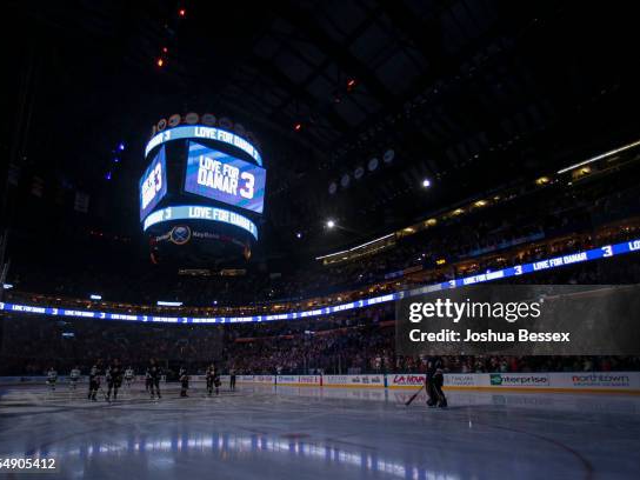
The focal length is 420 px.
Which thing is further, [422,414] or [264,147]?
[264,147]

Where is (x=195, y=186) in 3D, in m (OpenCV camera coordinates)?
(-5.26, -2.28, 18.00)

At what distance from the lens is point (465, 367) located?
22.2m

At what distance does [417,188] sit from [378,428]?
1513 cm

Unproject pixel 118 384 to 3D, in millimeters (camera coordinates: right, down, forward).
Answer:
(-8578, 6128, 18147)

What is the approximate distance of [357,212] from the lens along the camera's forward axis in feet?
84.9

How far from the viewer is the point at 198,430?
8133 mm

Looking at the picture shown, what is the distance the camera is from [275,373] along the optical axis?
35.6 meters

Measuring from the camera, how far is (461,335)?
23.9 m

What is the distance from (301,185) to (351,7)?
9.85 m

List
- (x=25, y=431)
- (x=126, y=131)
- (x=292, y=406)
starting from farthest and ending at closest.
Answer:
(x=126, y=131) → (x=292, y=406) → (x=25, y=431)

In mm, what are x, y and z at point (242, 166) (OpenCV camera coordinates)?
(-3622, -3468, 19926)

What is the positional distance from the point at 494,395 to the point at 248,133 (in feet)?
54.4

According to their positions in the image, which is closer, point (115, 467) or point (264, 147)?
point (115, 467)

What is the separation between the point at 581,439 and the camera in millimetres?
6608

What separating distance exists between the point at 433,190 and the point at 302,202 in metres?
9.58

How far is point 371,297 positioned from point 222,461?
31.9 meters

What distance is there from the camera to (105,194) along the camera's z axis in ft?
97.8

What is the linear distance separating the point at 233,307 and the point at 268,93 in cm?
3394

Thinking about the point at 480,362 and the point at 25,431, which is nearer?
the point at 25,431

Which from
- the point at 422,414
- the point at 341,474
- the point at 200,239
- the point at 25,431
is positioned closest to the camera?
the point at 341,474

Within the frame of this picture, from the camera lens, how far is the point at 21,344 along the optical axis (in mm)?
39016

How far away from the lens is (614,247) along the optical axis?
66.3ft
